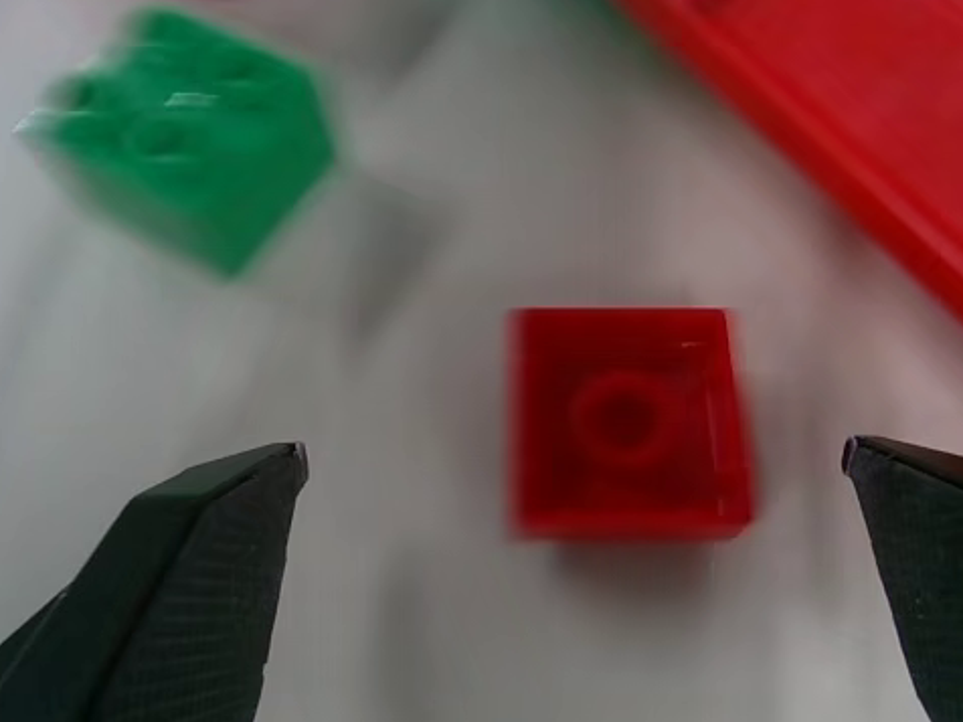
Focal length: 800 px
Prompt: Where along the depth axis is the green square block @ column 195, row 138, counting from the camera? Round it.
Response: Approximately 12 centimeters

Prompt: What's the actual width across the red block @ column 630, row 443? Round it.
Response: Approximately 3 centimeters

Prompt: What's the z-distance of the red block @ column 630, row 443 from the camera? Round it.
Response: Approximately 12 centimeters

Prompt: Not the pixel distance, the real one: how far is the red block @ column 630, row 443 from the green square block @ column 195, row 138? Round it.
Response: Approximately 8 centimeters

